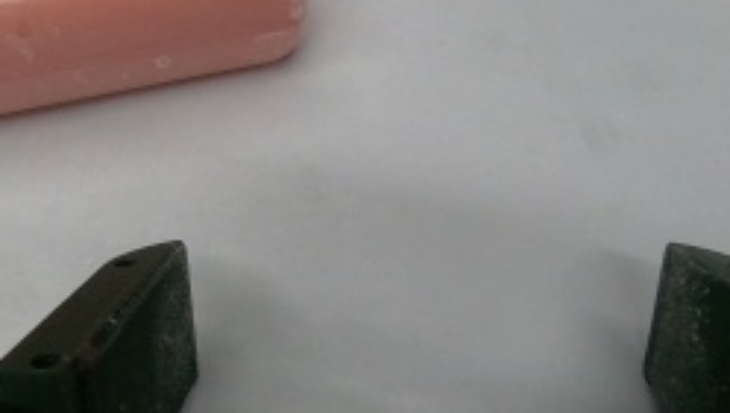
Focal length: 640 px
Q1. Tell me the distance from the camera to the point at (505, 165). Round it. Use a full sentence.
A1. From the viewpoint of this photo, the point at (505, 165) is 0.12 metres away.

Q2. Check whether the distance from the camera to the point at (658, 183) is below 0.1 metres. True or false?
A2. False

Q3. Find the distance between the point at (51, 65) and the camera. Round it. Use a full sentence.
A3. The depth of the point at (51, 65) is 0.12 metres.

